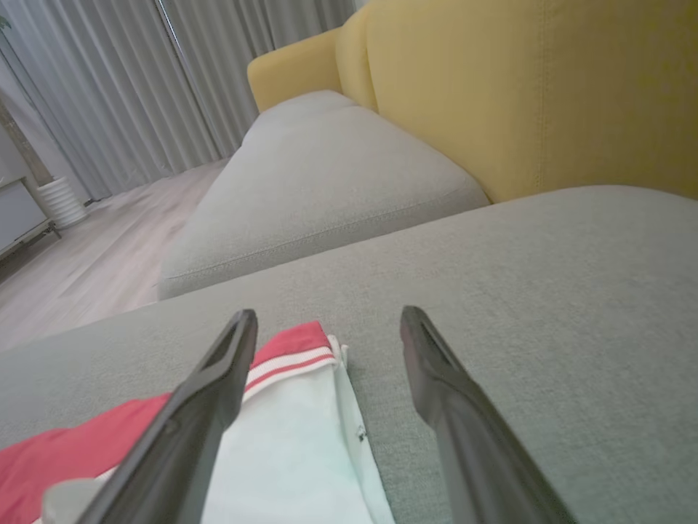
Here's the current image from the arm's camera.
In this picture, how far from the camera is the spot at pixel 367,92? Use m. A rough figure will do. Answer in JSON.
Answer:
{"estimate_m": 1.5}
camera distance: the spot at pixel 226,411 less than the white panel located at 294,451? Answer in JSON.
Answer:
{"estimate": true}
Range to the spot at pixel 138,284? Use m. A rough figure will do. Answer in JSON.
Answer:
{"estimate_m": 1.4}
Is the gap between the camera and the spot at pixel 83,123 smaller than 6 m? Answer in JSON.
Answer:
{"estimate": true}
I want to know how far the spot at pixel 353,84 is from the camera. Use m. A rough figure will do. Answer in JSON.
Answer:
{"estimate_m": 1.8}
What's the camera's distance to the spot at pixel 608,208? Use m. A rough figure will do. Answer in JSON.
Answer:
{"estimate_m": 0.3}
